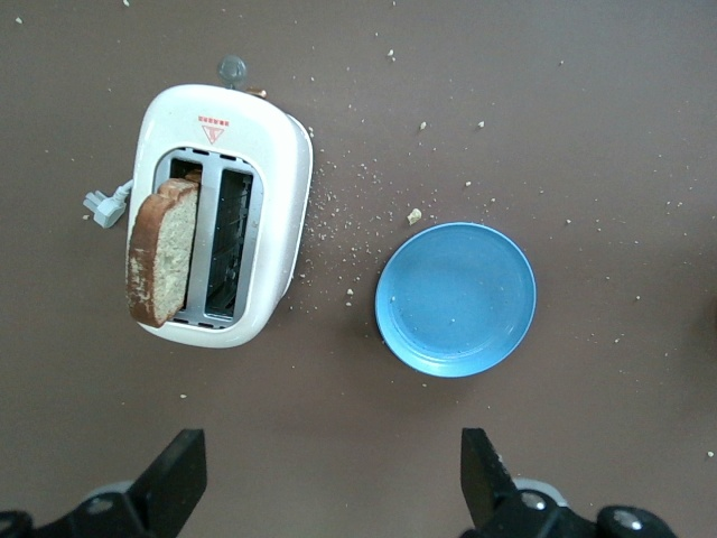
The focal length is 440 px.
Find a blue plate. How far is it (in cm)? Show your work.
Pixel: (456, 288)
Edge pixels: (398, 357), (512, 243)
Span in pixels = √((512 - 398)² + (357 - 243)²) = 161 px
True span ≈ 19.6 cm
Depth = focal length × true span / span in pixels = 440 × 19.6 / 161 = 53.6 cm
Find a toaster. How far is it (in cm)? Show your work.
Pixel: (252, 154)
Edge pixels: (196, 345), (234, 89)
Span in pixels = √((234 - 196)² + (345 - 89)²) = 259 px
True span ≈ 21.7 cm
Depth = focal length × true span / span in pixels = 440 × 21.7 / 259 = 36.9 cm
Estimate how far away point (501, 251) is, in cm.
52.5
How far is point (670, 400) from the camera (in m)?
0.603
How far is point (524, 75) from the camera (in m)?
0.492
